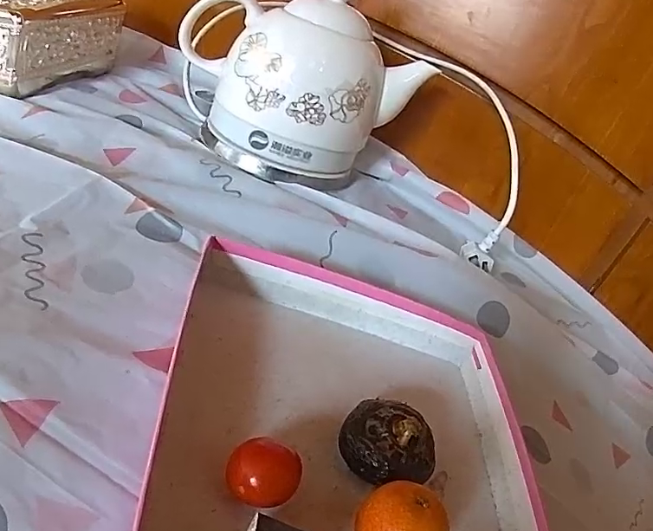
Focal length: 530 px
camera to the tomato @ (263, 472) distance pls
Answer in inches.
Roughly 7 in.
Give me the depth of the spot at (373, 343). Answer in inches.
Roughly 13 in.
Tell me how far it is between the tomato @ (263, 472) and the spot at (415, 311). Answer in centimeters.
Roughly 17 cm.
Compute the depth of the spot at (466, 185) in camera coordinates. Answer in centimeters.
Roughly 58 cm.
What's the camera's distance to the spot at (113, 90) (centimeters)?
Roughly 53 cm.
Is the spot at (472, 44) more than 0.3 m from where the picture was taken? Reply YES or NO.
YES.
